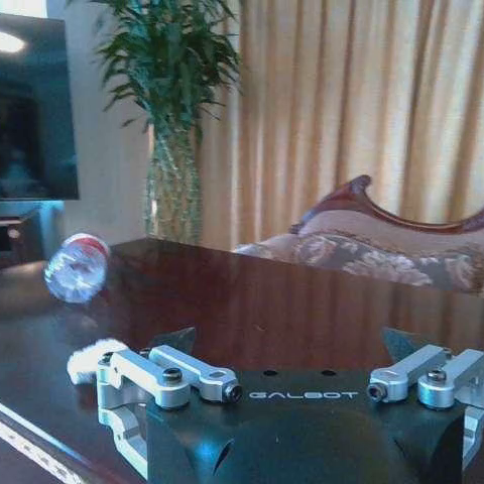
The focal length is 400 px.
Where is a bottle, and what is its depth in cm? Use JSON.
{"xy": [77, 271], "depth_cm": 48.2}
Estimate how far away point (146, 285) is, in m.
0.55
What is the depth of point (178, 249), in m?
0.74
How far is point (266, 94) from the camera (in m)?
2.45
